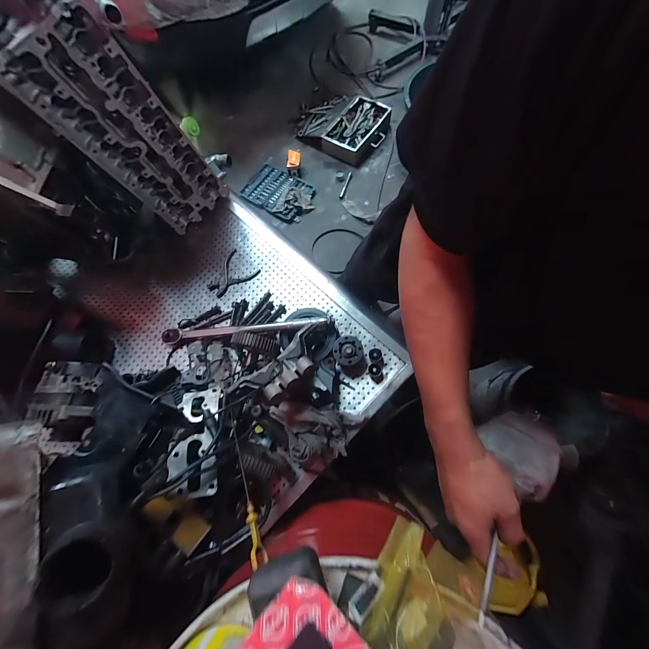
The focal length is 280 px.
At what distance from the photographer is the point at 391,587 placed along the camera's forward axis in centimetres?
34.4

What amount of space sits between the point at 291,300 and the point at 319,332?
0.503ft

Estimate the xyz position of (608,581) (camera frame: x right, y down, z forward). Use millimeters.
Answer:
(972, 878, 960)

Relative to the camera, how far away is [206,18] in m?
1.37

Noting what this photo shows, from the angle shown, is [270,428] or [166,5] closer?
[270,428]

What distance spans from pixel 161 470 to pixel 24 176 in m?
0.63

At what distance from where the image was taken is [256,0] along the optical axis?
4.470ft

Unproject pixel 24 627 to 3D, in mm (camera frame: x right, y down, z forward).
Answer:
(-339, 342, 316)

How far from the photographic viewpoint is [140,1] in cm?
124.6

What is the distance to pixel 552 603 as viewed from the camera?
3.057ft

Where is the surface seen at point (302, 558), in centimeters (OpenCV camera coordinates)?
(-2.5, 26.7, 32.0)

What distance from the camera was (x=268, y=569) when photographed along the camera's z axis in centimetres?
31.3

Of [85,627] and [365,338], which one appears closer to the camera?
[85,627]

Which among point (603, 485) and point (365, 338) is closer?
point (365, 338)

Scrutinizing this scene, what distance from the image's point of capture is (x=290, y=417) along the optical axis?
0.56 m

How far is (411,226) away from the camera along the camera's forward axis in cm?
28.9

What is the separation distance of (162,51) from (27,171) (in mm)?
1483

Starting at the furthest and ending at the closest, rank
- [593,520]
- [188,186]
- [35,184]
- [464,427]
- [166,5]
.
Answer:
[166,5] → [593,520] → [188,186] → [35,184] → [464,427]

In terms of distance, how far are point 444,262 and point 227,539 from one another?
0.57m

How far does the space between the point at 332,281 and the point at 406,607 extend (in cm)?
63.3

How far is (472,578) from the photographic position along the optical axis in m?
0.36

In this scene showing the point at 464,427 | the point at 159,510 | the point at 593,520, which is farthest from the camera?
the point at 593,520

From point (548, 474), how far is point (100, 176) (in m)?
1.12
